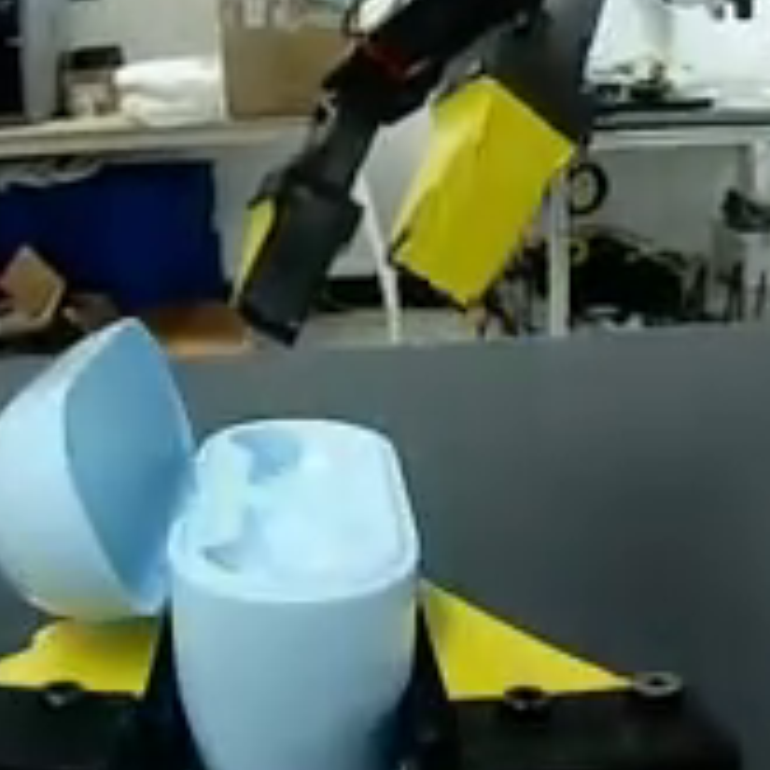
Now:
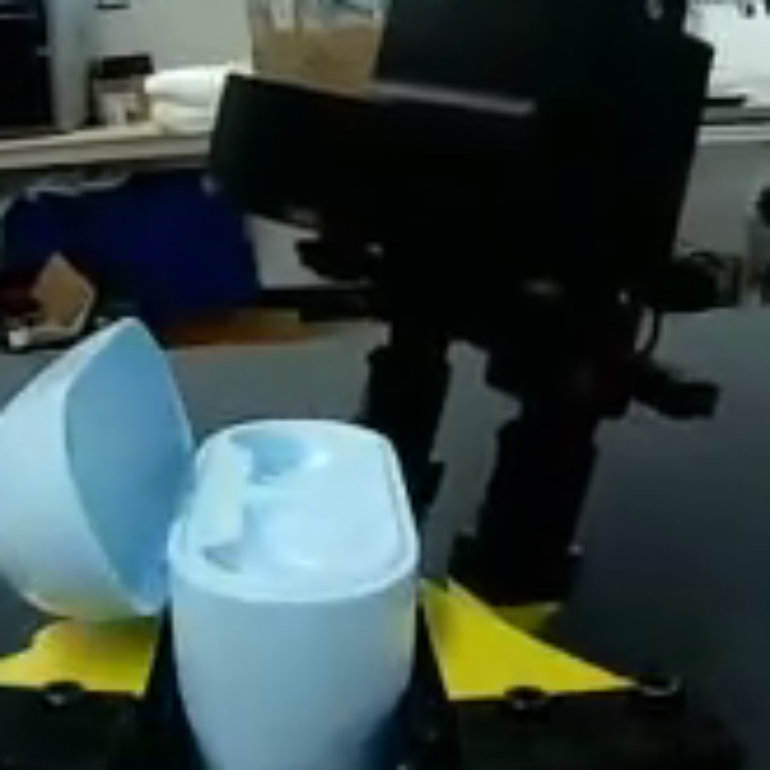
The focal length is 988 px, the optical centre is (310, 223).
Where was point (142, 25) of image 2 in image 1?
[113, 16]
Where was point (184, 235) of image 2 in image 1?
[151, 227]
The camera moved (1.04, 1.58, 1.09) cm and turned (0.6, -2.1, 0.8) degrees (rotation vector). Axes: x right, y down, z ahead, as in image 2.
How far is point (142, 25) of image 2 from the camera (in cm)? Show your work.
Same point in image 1: (113, 16)
Lens distortion: small
Corrected for the turn = (113, 16) rotated by (-0.6, 2.1, -0.8) degrees = (148, 31)
Shift in x = 148 - 142 = 6 px, too small to triangulate
Estimated depth ≈ 294.3 cm
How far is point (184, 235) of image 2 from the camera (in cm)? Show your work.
Same point in image 1: (151, 227)
Lens distortion: small
Corrected for the turn = (151, 227) rotated by (-0.6, 2.1, -0.8) degrees = (188, 239)
Shift in x = 188 - 184 = 4 px, too small to triangulate
Estimated depth ≈ 272.7 cm
